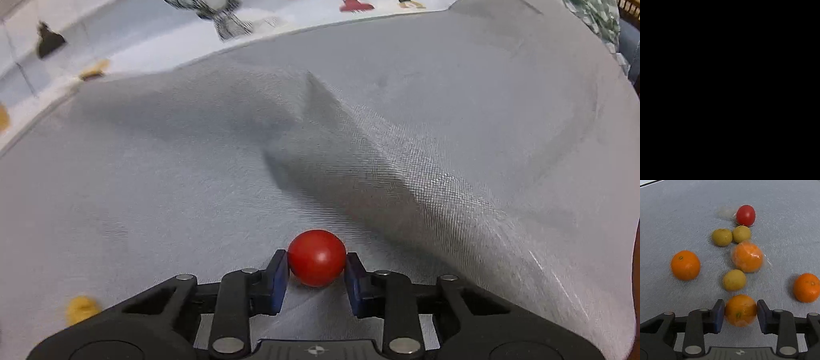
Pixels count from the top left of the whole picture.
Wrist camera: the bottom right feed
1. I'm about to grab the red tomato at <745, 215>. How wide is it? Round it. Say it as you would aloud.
one inch
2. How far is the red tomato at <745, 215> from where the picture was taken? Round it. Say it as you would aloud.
nine inches
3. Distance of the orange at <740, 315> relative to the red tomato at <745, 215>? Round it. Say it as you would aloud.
six inches
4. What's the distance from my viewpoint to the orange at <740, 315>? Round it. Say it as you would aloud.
five inches
